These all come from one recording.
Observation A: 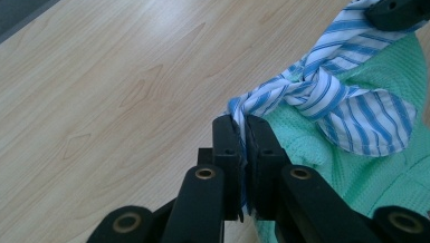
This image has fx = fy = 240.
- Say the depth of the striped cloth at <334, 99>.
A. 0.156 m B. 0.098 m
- B
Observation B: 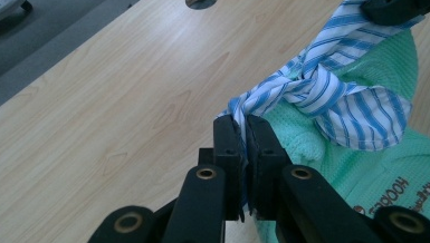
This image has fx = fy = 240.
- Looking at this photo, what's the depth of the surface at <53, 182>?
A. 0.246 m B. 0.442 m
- A
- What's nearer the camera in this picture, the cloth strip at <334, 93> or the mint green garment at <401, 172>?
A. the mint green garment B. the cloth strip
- B
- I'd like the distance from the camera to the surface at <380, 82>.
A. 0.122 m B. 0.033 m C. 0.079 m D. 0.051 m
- A
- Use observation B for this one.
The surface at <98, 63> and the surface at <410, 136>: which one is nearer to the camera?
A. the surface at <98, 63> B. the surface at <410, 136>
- B
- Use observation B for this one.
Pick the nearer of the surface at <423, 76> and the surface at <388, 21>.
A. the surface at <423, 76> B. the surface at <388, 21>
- B
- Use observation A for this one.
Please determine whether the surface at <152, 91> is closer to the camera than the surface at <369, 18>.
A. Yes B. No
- B
